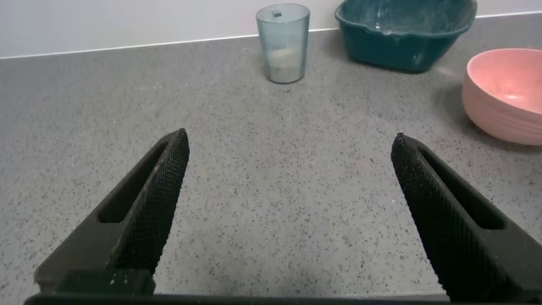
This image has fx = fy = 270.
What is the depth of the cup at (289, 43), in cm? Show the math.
True size ~ 7.4 cm
Edges: (261, 43), (307, 43)
Size in pixels = 307 - 261 = 46 px
Depth = focal length * true size / size in pixels = 270 * 7.4 / 46 = 43.4 cm
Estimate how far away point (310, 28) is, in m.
0.62
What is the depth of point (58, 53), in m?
0.67
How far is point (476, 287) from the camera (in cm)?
6.9
